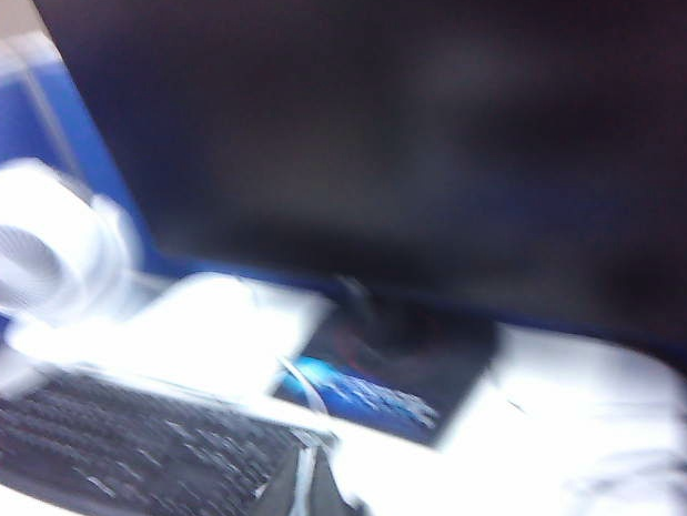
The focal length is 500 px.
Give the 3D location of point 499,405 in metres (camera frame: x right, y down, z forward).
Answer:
(0.166, 0.156, 0.533)

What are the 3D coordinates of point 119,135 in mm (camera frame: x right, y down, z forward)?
(-232, -127, 530)

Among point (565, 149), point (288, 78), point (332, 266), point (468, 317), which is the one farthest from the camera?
point (468, 317)

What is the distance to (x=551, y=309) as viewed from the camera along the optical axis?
434 millimetres

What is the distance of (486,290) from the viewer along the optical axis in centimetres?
45.4

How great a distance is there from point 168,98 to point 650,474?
54.6 centimetres

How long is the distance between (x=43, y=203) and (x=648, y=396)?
805 millimetres

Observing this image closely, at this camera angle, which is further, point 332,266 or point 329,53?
point 332,266

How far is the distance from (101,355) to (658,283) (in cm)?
70.4

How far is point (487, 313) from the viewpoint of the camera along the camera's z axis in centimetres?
64.4

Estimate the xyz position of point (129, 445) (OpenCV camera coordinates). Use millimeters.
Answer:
(-233, 204, 556)

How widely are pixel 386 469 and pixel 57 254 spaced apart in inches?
22.29

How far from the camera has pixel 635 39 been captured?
0.949 ft

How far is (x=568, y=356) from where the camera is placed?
1.876 ft

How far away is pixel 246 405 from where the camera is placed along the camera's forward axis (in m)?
0.598

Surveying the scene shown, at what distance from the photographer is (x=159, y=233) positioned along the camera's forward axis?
2.054 ft

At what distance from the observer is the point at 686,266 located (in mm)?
356

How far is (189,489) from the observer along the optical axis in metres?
0.493

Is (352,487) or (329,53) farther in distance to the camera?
(352,487)

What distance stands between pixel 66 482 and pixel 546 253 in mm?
524

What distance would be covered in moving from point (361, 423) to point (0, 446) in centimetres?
42.1

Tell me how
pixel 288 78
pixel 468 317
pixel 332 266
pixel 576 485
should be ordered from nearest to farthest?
pixel 288 78 → pixel 576 485 → pixel 332 266 → pixel 468 317

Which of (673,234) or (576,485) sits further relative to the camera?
(576,485)
